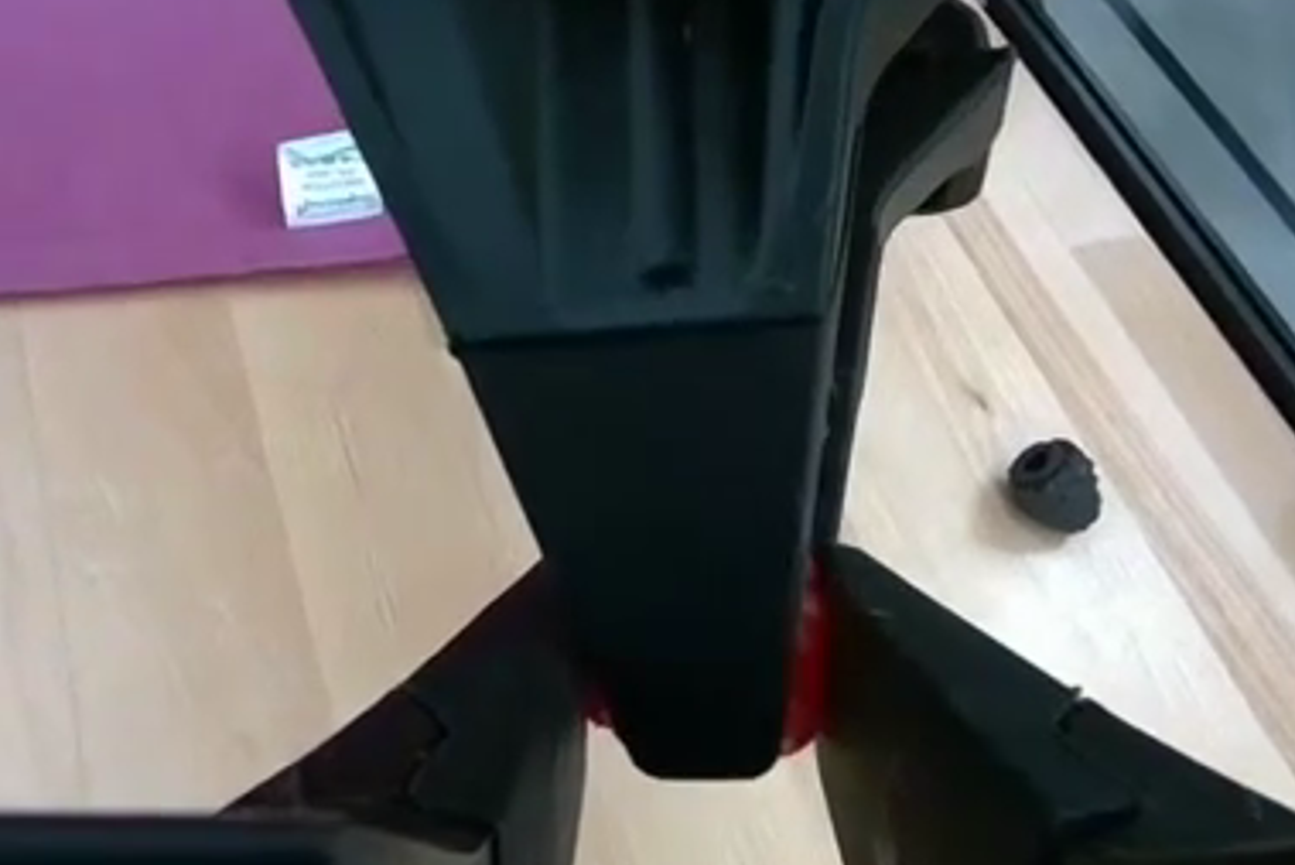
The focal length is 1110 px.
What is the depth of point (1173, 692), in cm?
29.2
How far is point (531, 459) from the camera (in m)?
0.077
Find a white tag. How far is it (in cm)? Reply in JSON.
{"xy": [329, 193], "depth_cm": 28.5}
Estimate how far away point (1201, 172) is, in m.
1.980
